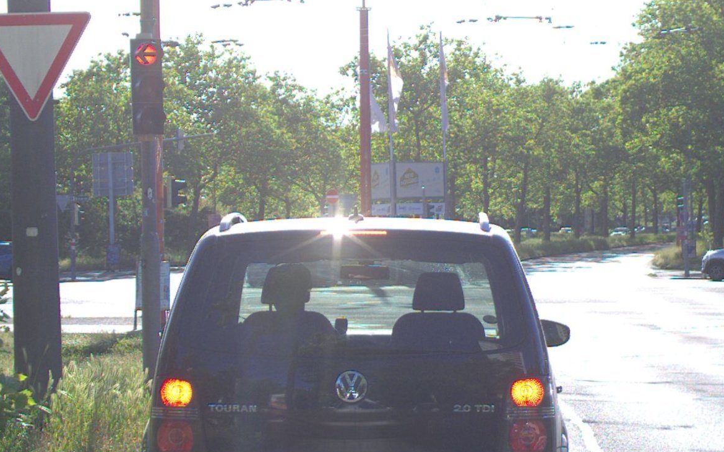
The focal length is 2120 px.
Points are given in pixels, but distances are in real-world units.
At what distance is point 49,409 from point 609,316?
29.9m

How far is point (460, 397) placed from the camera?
26.1 feet

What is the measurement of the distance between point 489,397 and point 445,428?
8.0 inches

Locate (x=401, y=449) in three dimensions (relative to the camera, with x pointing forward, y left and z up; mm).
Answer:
(8007, -149, -843)

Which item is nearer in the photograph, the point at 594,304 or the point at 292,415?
the point at 292,415

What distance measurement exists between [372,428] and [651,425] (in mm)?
10304

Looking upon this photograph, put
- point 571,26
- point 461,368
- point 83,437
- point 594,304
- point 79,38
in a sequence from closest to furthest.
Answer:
point 461,368 → point 83,437 → point 79,38 → point 571,26 → point 594,304

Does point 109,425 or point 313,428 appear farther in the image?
point 109,425

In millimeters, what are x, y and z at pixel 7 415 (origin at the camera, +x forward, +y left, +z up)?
(12698, 2119, -1128)

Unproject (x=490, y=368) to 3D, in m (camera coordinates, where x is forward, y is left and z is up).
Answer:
(7.99, -0.48, -0.54)

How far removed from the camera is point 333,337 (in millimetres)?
9782

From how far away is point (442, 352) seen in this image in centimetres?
801

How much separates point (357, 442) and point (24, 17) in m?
7.43

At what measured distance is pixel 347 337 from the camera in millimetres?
9784

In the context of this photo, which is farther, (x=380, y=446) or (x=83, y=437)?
(x=83, y=437)

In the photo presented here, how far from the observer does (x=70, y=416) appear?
13406mm

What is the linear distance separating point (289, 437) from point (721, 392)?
14.9 metres

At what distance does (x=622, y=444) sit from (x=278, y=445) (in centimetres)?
834

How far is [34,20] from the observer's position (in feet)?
47.8

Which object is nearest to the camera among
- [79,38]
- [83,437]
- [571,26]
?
[83,437]

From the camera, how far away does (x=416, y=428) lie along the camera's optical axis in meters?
8.06

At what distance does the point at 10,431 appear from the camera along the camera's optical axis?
12509 mm

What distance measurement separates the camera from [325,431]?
807cm
